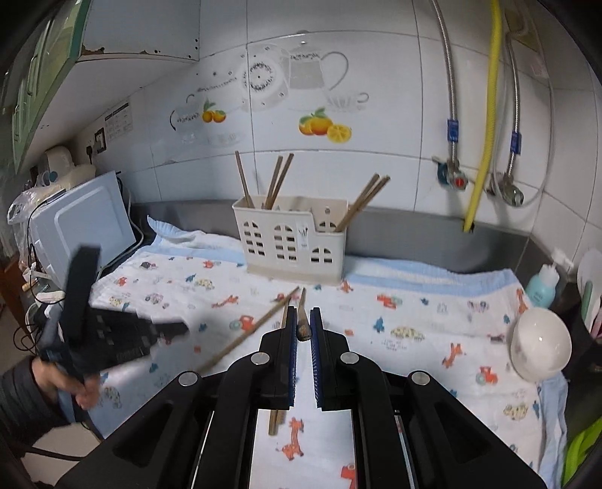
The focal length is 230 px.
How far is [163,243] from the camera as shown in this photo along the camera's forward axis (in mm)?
591

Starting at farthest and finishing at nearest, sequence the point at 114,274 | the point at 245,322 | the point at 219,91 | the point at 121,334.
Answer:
the point at 114,274, the point at 219,91, the point at 245,322, the point at 121,334

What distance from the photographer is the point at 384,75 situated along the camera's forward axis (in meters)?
0.298

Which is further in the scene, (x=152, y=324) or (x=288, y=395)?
(x=152, y=324)

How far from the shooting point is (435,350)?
0.276 meters

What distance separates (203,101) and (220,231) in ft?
1.044

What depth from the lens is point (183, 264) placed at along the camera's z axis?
0.498 meters

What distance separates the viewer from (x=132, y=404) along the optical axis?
209mm

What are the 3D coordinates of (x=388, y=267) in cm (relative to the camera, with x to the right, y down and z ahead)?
(17.9, 2.3, 44.7)

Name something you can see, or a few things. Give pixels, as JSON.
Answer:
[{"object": "white bowl", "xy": [542, 342]}]

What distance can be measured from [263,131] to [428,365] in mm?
498

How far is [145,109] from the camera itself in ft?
1.421

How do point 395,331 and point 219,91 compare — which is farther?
point 219,91

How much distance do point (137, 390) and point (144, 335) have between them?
14.2 centimetres

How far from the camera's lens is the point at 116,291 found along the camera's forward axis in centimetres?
41.4

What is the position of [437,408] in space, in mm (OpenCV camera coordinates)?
(43, 48, 51)

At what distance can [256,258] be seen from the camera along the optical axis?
438mm

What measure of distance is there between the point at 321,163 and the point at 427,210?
0.232 meters
